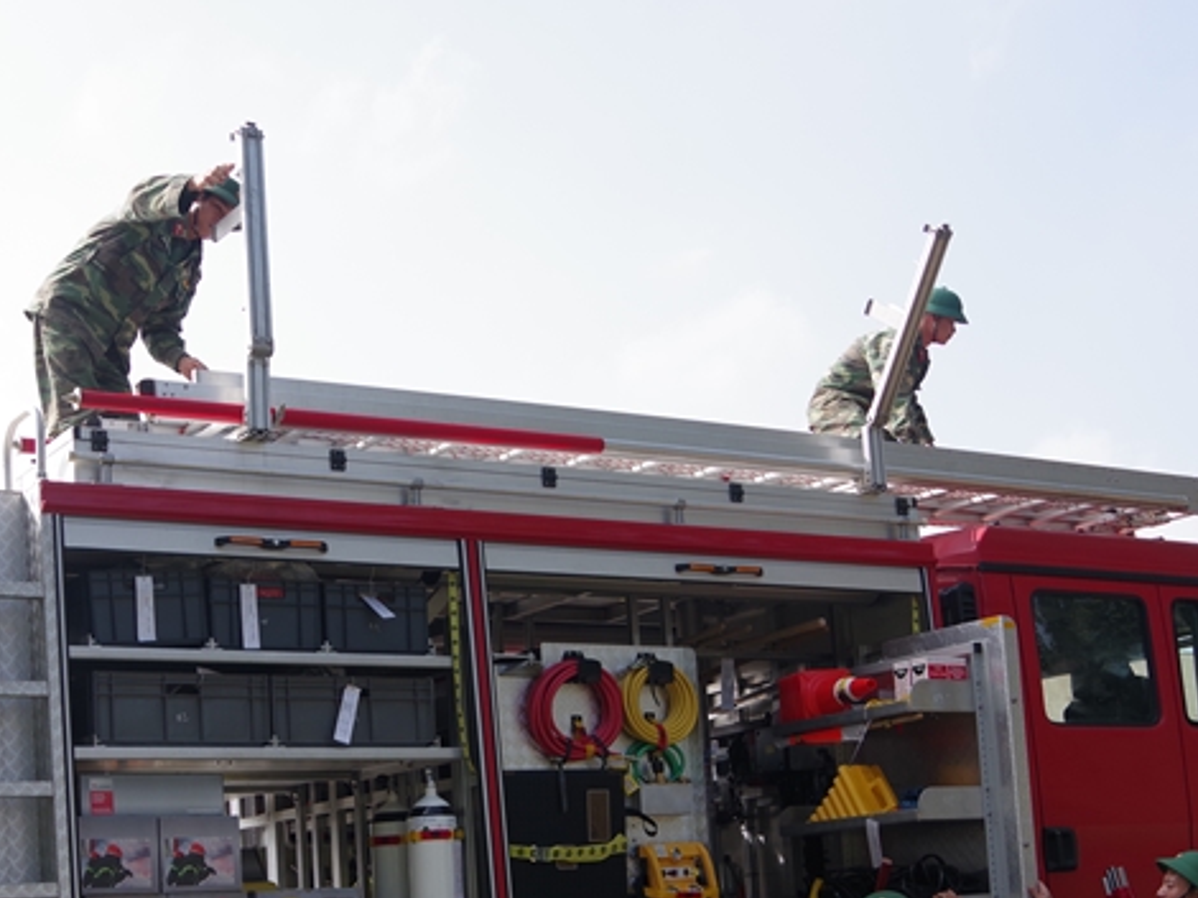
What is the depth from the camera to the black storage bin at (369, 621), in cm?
668.4
